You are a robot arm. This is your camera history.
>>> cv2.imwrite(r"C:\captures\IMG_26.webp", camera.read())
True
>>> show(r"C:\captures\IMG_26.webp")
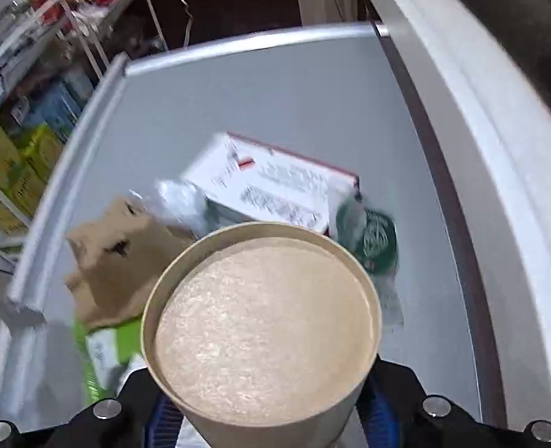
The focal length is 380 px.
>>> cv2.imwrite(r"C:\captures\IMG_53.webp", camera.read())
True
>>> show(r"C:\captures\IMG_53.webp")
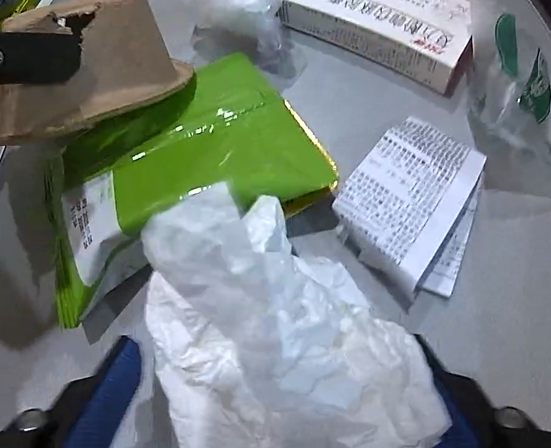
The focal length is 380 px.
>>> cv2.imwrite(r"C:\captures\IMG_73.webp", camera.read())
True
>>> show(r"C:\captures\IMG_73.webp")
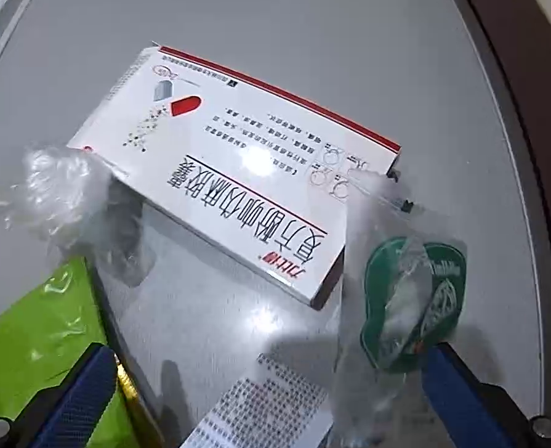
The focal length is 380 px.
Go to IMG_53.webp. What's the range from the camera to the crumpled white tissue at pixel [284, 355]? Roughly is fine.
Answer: 3 inches
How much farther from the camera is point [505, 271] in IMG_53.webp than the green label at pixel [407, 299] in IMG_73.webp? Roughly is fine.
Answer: 1 inch
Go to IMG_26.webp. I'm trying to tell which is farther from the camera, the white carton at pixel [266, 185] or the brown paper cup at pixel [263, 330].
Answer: the white carton
